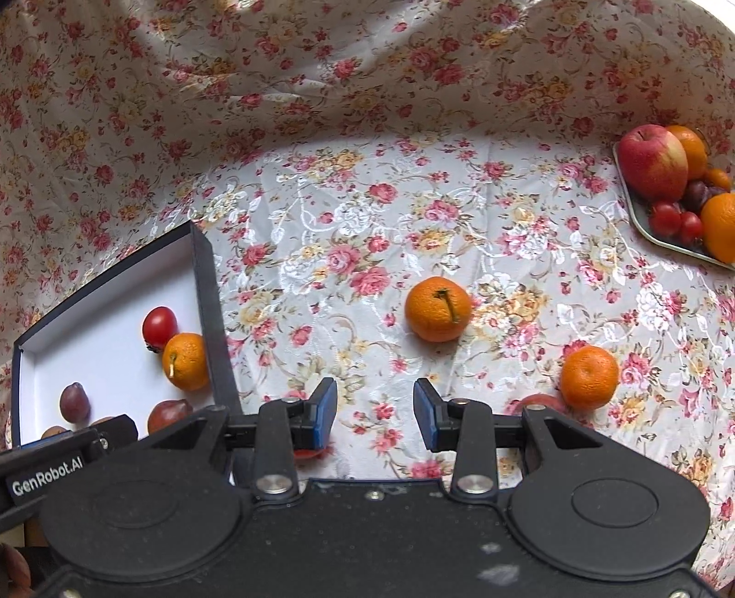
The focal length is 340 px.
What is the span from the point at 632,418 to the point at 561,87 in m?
0.309

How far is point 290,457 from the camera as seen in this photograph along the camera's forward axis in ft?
0.214

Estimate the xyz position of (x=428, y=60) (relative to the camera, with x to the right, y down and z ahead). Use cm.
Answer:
(5.0, -23.4, 27.2)

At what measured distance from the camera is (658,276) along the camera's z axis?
0.224 metres

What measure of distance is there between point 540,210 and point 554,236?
0.029 metres

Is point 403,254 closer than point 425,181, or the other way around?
point 403,254

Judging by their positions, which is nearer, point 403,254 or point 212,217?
point 403,254

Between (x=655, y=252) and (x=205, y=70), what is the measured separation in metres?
0.490

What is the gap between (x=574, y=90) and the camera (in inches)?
10.11

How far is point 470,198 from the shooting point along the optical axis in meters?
0.279

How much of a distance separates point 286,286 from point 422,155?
7.08 inches

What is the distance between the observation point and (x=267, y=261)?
0.279m

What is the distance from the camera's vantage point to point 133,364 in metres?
0.249

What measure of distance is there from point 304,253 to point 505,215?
0.171 m

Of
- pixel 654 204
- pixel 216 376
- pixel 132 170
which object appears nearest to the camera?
pixel 216 376

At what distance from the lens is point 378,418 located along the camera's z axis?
0.212 meters

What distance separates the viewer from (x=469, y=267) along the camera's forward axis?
252 mm

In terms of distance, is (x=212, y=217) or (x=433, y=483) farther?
(x=212, y=217)

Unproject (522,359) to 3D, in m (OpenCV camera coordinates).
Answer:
(0.098, 0.039, 0.216)

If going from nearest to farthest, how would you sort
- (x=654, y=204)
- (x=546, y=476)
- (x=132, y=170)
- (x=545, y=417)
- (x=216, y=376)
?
1. (x=546, y=476)
2. (x=545, y=417)
3. (x=216, y=376)
4. (x=654, y=204)
5. (x=132, y=170)

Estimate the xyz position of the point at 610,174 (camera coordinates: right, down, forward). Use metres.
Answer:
(0.238, -0.130, 0.273)

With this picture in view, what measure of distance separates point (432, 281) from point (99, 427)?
0.699 feet

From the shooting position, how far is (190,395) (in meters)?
0.231
